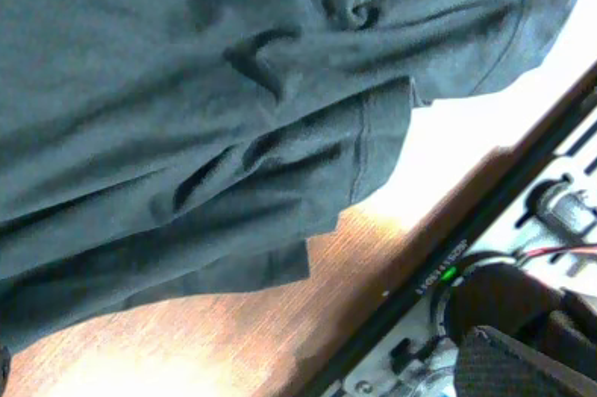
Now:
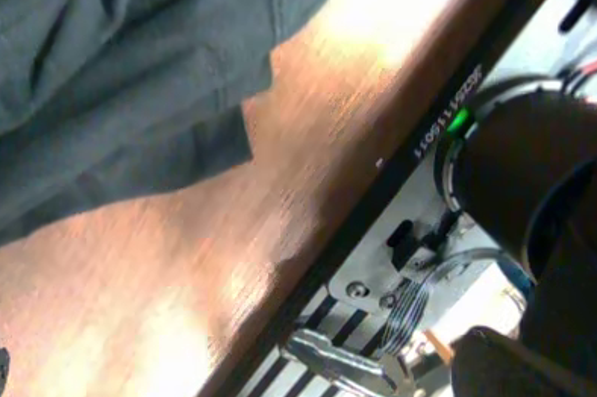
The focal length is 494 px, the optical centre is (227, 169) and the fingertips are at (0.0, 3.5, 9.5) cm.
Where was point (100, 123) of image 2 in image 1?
[231, 237]
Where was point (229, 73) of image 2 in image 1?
[319, 220]
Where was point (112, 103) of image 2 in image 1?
[243, 225]
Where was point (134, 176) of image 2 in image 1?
[222, 278]
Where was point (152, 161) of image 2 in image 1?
[236, 270]
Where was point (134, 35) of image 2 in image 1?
[261, 184]
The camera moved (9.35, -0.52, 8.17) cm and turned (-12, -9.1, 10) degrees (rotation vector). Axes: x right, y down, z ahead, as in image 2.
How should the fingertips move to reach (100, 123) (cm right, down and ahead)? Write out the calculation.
Match in image 1: (231, 237)
Lens distortion: small
With the camera's turn undone = (231, 237) rotated by (12, 9.1, -10) degrees = (313, 125)
Parallax in x = 313 - 100 = 213 px
Pixels from centre = 313 - 227 = 86 px
Depth = (focal length · move right - pixels from centre · move ahead) / parallax = (494 · 9.35 - 86 · 8.17) / 213 = (4618.9 - 702.62) / 213 = 3916.28 / 213 = 18.4 cm
Right of the camera = (x - centre x) · depth / focal length = (100 - 227) · 18.4 / 494 = -4.7 cm
Down from the camera = (y - centre y) · depth / focal length = (123 - 169) · 18.4 / 494 = -1.7 cm
Offset = (right, down, depth) - fingertips = (-4.7, -1.7, 18.4) - (0.0, 3.5, 9.5) = (-4.7, -5.2, 8.9) cm
Between the fingers? no
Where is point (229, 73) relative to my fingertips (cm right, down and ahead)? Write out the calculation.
Match in image 1: (319, 220)
Lens distortion: small
With the camera's turn undone = (319, 220) rotated by (12, 9.1, -10) degrees = (402, 92)
Parallax in x = 402 - 229 = 173 px
Pixels from centre = 402 - 227 = 175 px
Depth = (focal length · move right - pixels from centre · move ahead) / parallax = (494 · 9.35 - 175 · 8.17) / 173 = (4618.9 - 1429.75) / 173 = 3189.15 / 173 = 18.4 cm
Right of the camera = (x - centre x) · depth / focal length = (229 - 227) · 18.4 / 494 = 0.1 cm
Down from the camera = (y - centre y) · depth / focal length = (73 - 169) · 18.4 / 494 = -3.6 cm
Offset = (right, down, depth) - fingertips = (0.1, -3.6, 18.4) - (0.0, 3.5, 9.5) = (0.1, -7.1, 8.9) cm
Between the fingers? no
